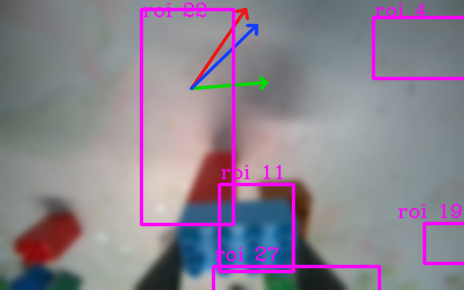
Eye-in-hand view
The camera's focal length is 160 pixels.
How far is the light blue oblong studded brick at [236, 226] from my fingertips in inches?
0.9 inches

